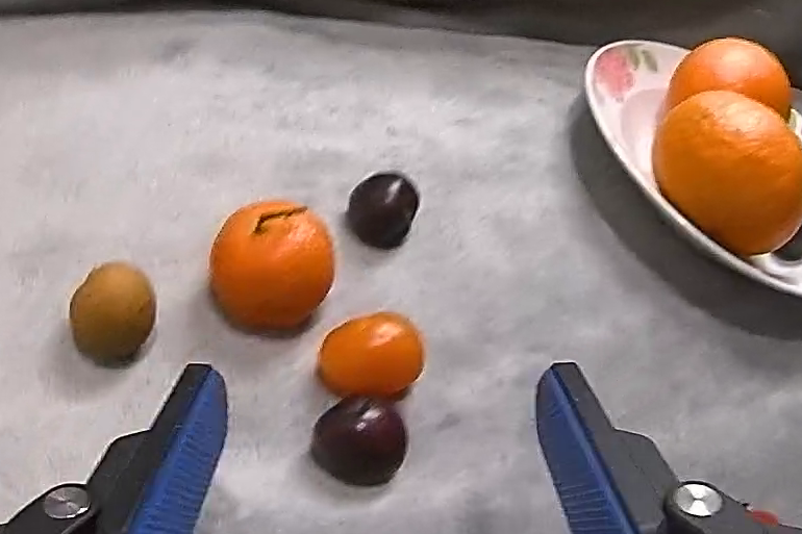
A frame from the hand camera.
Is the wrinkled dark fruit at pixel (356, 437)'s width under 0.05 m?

Yes.

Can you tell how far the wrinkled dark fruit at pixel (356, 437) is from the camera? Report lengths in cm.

About 15.2 cm.

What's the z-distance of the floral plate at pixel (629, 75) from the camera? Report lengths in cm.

About 30.9 cm.

